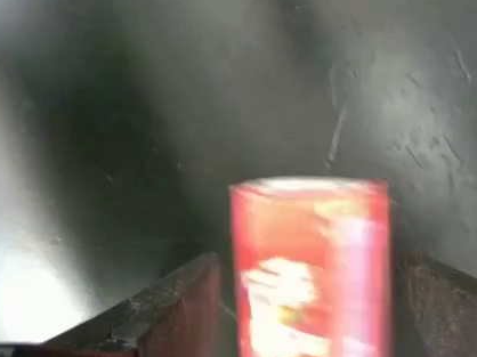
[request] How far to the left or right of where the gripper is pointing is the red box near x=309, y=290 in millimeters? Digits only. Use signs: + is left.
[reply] +2
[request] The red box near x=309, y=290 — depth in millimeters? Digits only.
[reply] 104
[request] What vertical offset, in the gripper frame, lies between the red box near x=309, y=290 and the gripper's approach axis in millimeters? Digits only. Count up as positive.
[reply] -3
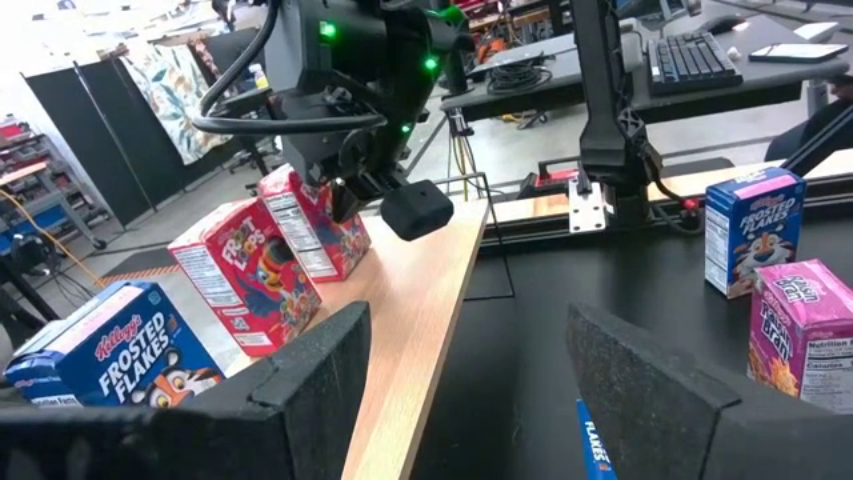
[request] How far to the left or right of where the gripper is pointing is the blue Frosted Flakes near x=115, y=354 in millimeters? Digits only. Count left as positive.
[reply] +187
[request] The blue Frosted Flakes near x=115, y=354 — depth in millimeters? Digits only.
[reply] 239
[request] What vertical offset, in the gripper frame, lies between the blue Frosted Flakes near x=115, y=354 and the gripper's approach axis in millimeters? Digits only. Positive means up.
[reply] -84
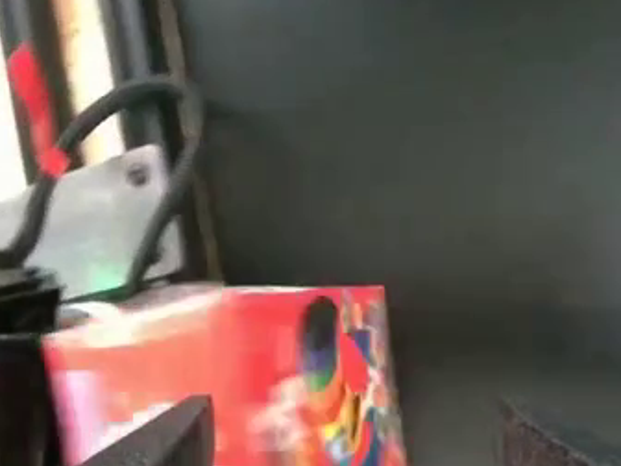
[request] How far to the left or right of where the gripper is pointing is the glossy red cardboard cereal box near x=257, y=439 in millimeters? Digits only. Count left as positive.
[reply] +19
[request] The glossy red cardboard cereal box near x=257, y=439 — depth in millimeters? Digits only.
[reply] 126
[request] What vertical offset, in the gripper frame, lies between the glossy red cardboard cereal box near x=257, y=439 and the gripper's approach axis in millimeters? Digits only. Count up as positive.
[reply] -12
